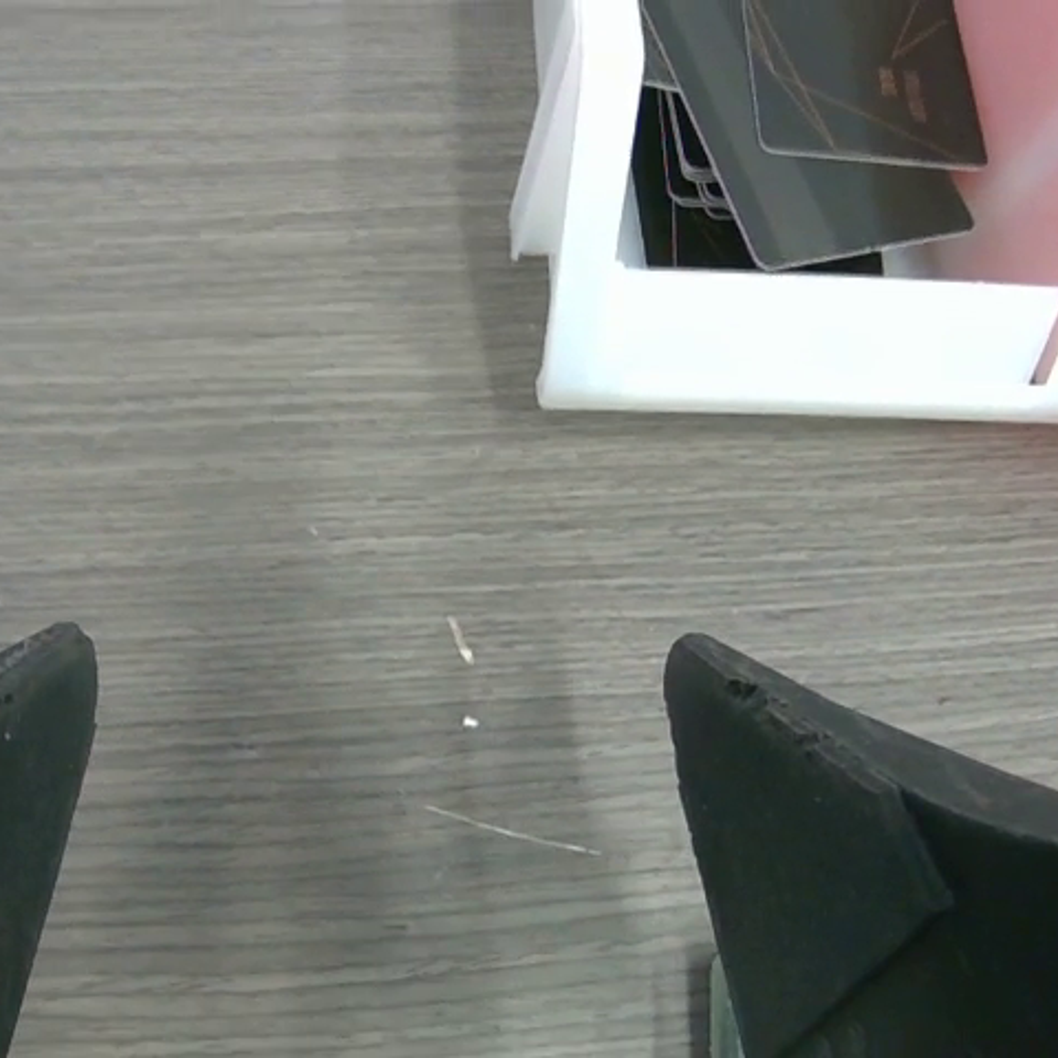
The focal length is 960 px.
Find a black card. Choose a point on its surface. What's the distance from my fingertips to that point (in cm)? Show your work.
Where the fingertips would meet: at (378, 649), depth ≈ 14.9 cm
Black card: at (858, 60), depth ≈ 22.3 cm
Forward = object depth − fingertip depth = 22.3 − 14.9 = 7.4 cm
Right of the fingertips ≈ 11.2 cm
Down from the fingertips ≈ -13.0 cm
Distance = √(forward² + right² + down²) = √(7.4² + 11.2² + (-13.0)²) = 18.7 cm
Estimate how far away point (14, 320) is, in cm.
22.5
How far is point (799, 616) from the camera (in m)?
0.212
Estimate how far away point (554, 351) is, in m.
0.189
